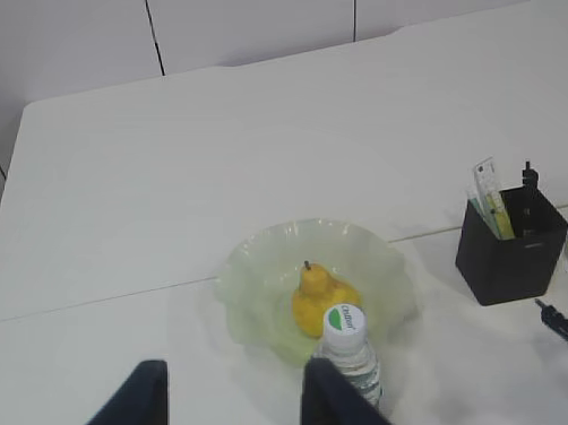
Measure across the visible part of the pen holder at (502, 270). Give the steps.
Real size ≈ 12.8 cm
Edges: (500, 302), (523, 187)
Size in pixels = √((523 - 500)² + (302 - 187)²) = 117 px
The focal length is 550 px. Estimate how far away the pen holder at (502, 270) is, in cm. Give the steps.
Distance = focal length · real size / size in pixels = 550 · 12.8 / 117 = 60.2 cm
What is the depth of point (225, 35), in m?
1.111
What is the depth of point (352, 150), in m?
0.875
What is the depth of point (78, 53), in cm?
109.9
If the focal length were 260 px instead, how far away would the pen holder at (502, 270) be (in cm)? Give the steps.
Distance = focal length · real size / size in pixels = 260 · 12.8 / 117 = 28.4 cm
